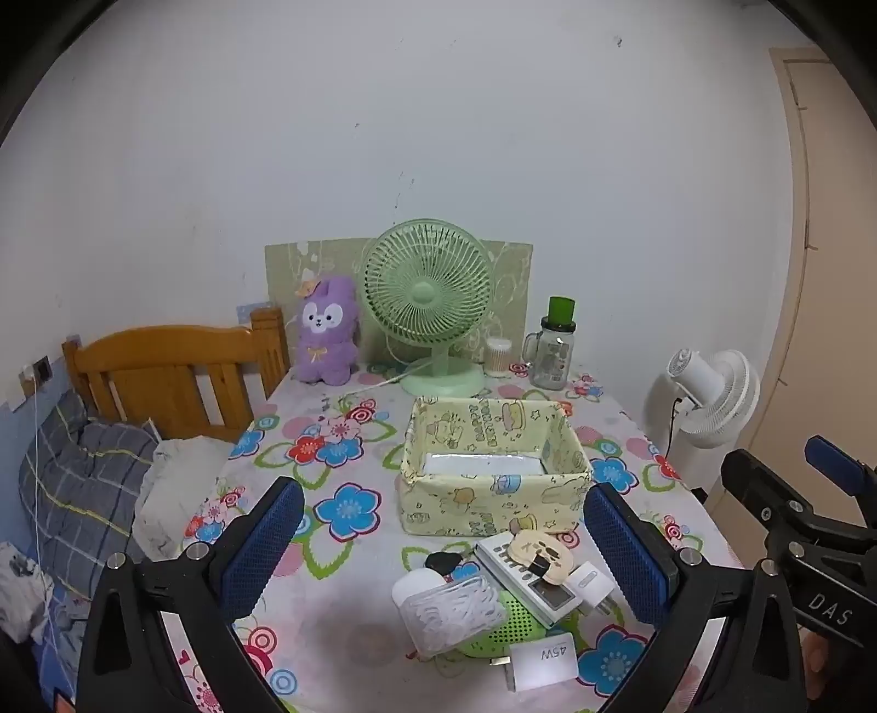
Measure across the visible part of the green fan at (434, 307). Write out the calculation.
Actual size ≈ 20.5 cm
Edge pixels: (365, 305), (487, 309)
Apparent size = √((487 - 365)² + (309 - 305)²) = 122 px
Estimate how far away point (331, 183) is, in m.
0.598
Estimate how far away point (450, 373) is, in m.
0.691
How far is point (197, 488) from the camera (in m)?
0.454
